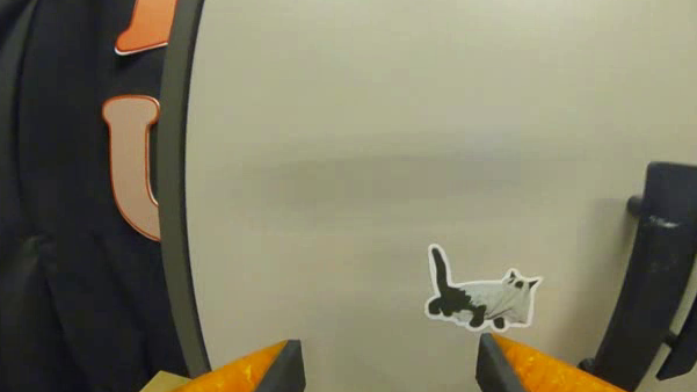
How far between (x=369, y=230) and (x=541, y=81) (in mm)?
112

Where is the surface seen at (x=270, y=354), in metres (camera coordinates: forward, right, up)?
(0.137, -0.033, -0.073)

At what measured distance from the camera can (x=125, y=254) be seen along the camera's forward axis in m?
0.70

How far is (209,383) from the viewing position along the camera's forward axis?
107 mm

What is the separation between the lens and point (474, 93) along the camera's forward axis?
0.498ft

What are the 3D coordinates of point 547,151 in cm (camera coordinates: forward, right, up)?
(15.1, 9.1, 2.3)

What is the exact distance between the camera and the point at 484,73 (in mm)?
149

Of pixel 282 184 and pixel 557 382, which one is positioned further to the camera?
pixel 282 184

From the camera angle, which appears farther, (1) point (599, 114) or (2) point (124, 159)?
(2) point (124, 159)

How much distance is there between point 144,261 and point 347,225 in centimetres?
70.7

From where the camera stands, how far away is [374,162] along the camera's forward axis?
164 mm

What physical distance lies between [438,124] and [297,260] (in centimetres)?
9.8

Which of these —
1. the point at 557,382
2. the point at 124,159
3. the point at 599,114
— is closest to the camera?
the point at 557,382

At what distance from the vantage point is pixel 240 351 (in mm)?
190

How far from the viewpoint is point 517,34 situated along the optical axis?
0.469 feet

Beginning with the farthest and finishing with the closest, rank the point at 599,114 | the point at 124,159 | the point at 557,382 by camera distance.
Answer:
1. the point at 124,159
2. the point at 599,114
3. the point at 557,382

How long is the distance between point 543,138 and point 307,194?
0.11 meters

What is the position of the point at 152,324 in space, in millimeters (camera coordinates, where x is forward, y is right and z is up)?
(738, -467, -342)

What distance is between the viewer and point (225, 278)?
0.18 meters

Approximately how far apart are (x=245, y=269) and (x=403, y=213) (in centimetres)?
8.6

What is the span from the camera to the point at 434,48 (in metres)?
0.15

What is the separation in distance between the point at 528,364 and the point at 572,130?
0.12 meters
